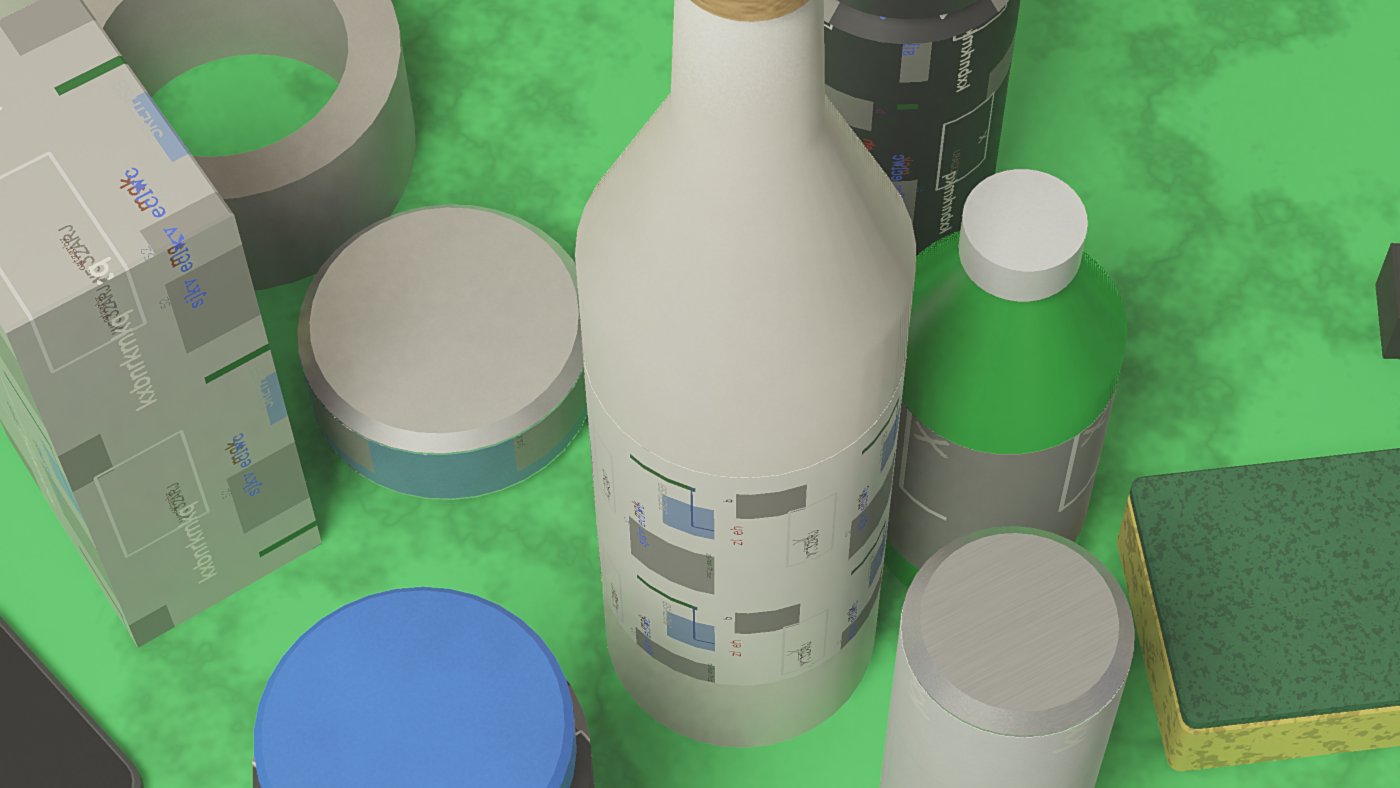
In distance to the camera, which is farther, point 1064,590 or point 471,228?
point 471,228

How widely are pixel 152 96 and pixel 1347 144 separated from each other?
1.238 feet

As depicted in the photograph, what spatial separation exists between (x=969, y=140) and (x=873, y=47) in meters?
0.06

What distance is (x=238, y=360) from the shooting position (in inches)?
26.77

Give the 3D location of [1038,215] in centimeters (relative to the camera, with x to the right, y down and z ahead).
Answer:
(8.2, -4.3, 65.1)

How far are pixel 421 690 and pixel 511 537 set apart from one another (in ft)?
0.62

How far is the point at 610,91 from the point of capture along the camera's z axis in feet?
2.82

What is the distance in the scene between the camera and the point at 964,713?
0.60m

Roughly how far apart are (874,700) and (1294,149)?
23.3 cm

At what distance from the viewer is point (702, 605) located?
2.199ft

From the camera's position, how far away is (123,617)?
74.6 centimetres

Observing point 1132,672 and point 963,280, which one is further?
point 1132,672

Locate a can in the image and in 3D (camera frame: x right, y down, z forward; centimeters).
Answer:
(445, 351), at (-7.2, -1.2, 76.7)

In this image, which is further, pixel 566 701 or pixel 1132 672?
pixel 1132 672

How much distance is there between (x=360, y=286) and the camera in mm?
779

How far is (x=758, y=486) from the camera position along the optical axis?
616 millimetres

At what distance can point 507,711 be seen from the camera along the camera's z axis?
23.00 inches

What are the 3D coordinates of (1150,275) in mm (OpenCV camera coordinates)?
(137, -36, 821)
